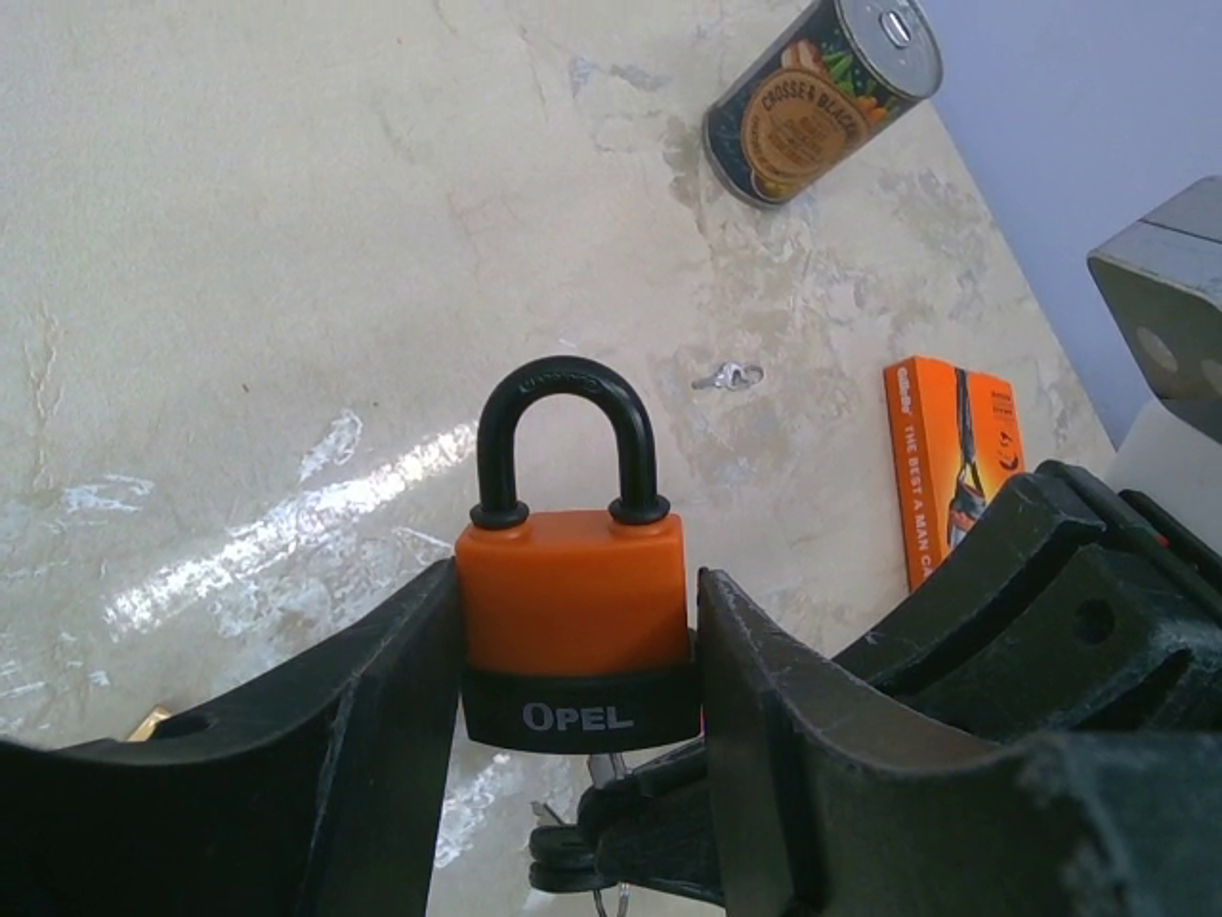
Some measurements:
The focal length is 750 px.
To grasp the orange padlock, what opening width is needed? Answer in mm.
My estimate is 41 mm.
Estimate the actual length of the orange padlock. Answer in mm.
It's about 71 mm long.
